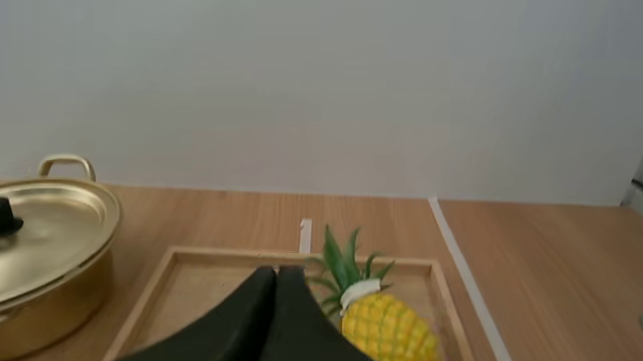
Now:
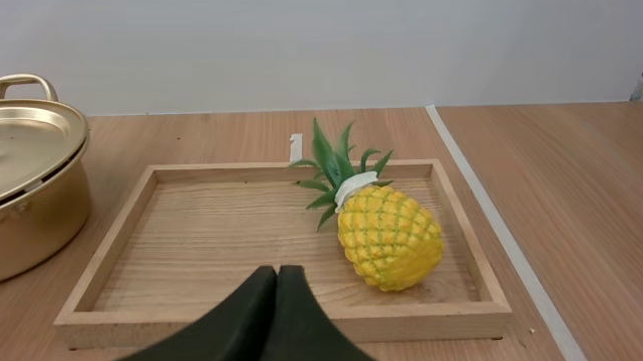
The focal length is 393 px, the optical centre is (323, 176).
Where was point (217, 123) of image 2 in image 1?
[233, 202]
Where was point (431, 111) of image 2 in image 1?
[433, 204]
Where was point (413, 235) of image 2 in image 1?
[409, 349]
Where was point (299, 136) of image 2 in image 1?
[308, 222]
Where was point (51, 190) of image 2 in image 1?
[84, 273]
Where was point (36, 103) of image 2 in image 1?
[77, 183]
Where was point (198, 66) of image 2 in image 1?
[222, 149]
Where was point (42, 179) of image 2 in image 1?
[80, 265]
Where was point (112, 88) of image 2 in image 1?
[141, 162]
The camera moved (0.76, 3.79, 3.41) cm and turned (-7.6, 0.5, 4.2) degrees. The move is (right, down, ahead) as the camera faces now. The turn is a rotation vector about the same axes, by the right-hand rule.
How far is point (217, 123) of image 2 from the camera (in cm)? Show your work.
In image 1: (233, 202)
Lens distortion: small
Corrected for the turn = (233, 202) rotated by (7.6, -0.5, -4.2) degrees = (230, 157)
Shift in y = 157 - 123 = 34 px
Pixels from centre = 157 - 176 = -19 px
Depth = (focal length · move down - pixels from centre · move ahead) / shift = (393 · 3.79 - (-19) · 3.41) / 34 = (1489.47 - (-64.79)) / 34 = 1554.26 / 34 = 45.7 cm
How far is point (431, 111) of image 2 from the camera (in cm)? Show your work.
In image 1: (433, 204)
Lens distortion: small
Corrected for the turn = (433, 204) rotated by (7.6, -0.5, -4.2) degrees = (429, 144)
Shift in y = 144 - 111 = 33 px
Pixels from centre = 144 - 176 = -32 px
Depth = (focal length · move down - pixels from centre · move ahead) / shift = (393 · 3.79 - (-32) · 3.41) / 33 = (1489.47 - (-109.12)) / 33 = 1598.59 / 33 = 48.4 cm
